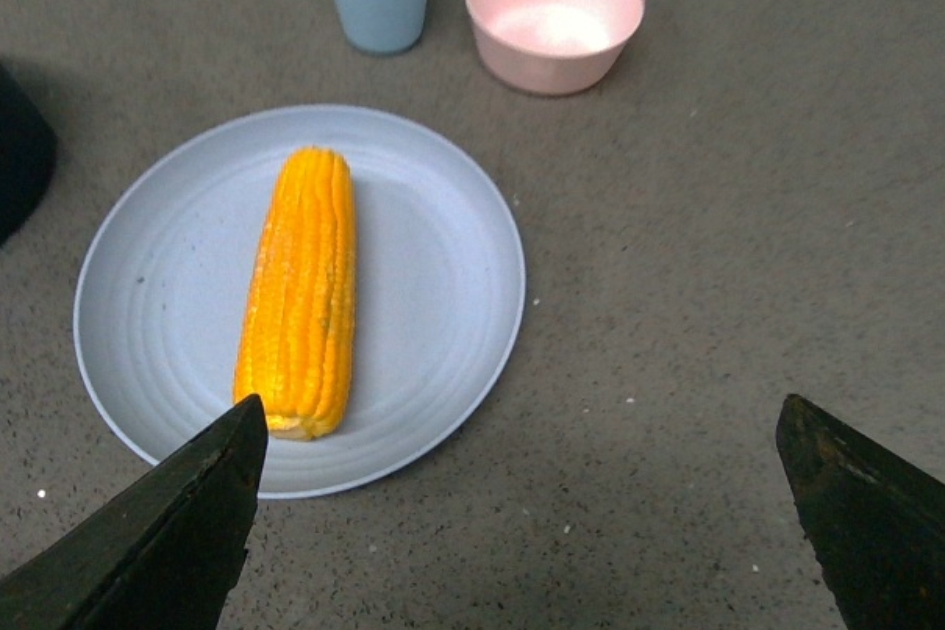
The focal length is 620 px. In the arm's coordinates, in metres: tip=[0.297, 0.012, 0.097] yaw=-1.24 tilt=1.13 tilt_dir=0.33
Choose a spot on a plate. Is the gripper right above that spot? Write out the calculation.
Plate: at (169, 263)
Where the gripper would land: (467, 591)
Error right in the picture ≈ -0.165 m
Error up in the picture ≈ 0.155 m
Picture right, in the arm's axes = (cos(yaw), sin(yaw)) = (cos(-1.24), sin(-1.24)) = (0.325, -0.946)
Picture up, in the arm's axes = (-sin(yaw), cos(yaw)) = (0.946, 0.325)
Move = error right * picture right + error up * picture up = -0.165 * (0.325, -0.946) + 0.155 * (0.946, 0.325) = (0.093, 0.206) m
Target = tip + move = (0.297, 0.012) + (0.093, 0.206) = (0.390, 0.218) m
Length of the move = sqrt(0.093^2 + 0.206^2) = 0.226 m
Lined up (within 0.02 m)? 0.226 >= 0.02, so no
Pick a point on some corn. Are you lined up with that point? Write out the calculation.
Corn: at (294, 357)
Where the gripper would land: (467, 591)
Error right in the picture ≈ -0.077 m
Error up in the picture ≈ 0.081 m
Picture right, in the arm's axes = (cos(yaw), sin(yaw)) = (cos(-1.24), sin(-1.24)) = (0.325, -0.946)
Picture up, in the arm's axes = (-sin(yaw), cos(yaw)) = (0.946, 0.325)
Move = error right * picture right + error up * picture up = -0.077 * (0.325, -0.946) + 0.081 * (0.946, 0.325) = (0.052, 0.099) m
Target = tip + move = (0.297, 0.012) + (0.052, 0.099) = (0.349, 0.111) m
Length of the move = sqrt(0.052^2 + 0.099^2) = 0.112 m
Lined up (within 0.02 m)? 0.112 >= 0.02, so no
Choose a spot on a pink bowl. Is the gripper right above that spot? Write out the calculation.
Pink bowl: at (555, 7)
Where the gripper would land: (467, 591)
Error right in the picture ≈ 0.061 m
Error up in the picture ≈ 0.391 m
Picture right, in the arm's axes = (cos(yaw), sin(yaw)) = (cos(-1.24), sin(-1.24)) = (0.325, -0.946)
Picture up, in the arm's axes = (-sin(yaw), cos(yaw)) = (0.946, 0.325)
Move = error right * picture right + error up * picture up = 0.061 * (0.325, -0.946) + 0.391 * (0.946, 0.325) = (0.390, 0.069) m
Target = tip + move = (0.297, 0.012) + (0.390, 0.069) = (0.687, 0.081) m
Length of the move = sqrt(0.390^2 + 0.069^2) = 0.396 m
Lined up (within 0.02 m)? 0.396 >= 0.02, so no
